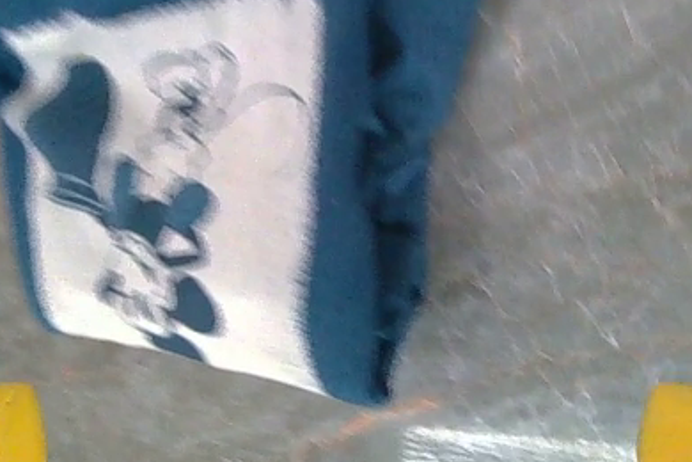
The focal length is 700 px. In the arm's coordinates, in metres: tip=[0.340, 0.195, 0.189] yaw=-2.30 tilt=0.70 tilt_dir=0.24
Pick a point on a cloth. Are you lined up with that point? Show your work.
Cloth: at (222, 91)
Going straight down, the gripper lands at: (624, 228)
Error right in the picture ≈ -0.134 m
Error up in the picture ≈ 0.045 m
Picture right, in the arm's axes = (cos(yaw), sin(yaw)) = (cos(-2.30), sin(-2.30)) = (-0.666, -0.746)
Picture up, in the arm's axes = (-sin(yaw), cos(yaw)) = (0.746, -0.666)
Move = error right · picture right + error up · picture up = -0.134 · (-0.666, -0.746) + 0.045 · (0.746, -0.666) = (0.123, 0.070) m
Target = tip + move = (0.340, 0.195) + (0.123, 0.070) = (0.463, 0.265) m
Distance to move = √(0.123² + 0.070²) = 0.142 m
Lined up (within 0.02 m)? 0.142 ≥ 0.02, so no
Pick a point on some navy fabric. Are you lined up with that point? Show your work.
Navy fabric: at (396, 0)
Going straight down, the gripper lands at: (624, 228)
Error right in the picture ≈ -0.069 m
Error up in the picture ≈ 0.076 m
Picture right, in the arm's axes = (cos(yaw), sin(yaw)) = (cos(-2.30), sin(-2.30)) = (-0.666, -0.746)
Picture up, in the arm's axes = (-sin(yaw), cos(yaw)) = (0.746, -0.666)
Move = error right · picture right + error up · picture up = -0.069 · (-0.666, -0.746) + 0.076 · (0.746, -0.666) = (0.103, 0.001) m
Target = tip + move = (0.340, 0.195) + (0.103, 0.001) = (0.443, 0.196) m
Distance to move = √(0.103² + 0.001²) = 0.103 m
Lined up (within 0.02 m)? 0.103 ≥ 0.02, so no
